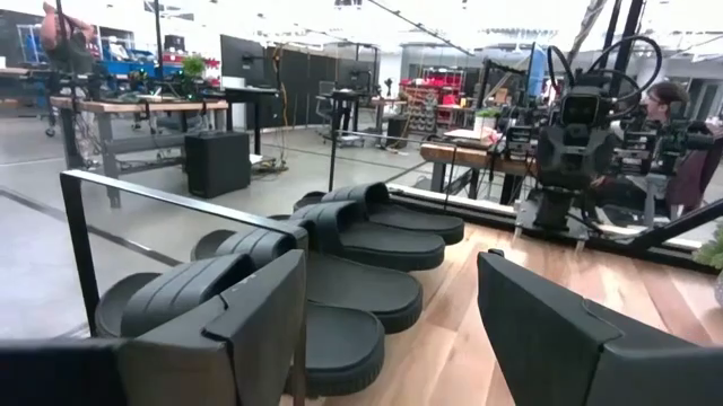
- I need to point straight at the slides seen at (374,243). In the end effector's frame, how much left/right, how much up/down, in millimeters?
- Right: 2 millimeters; down: 140 millimeters.
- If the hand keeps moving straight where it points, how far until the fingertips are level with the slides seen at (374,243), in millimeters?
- 309 millimeters.
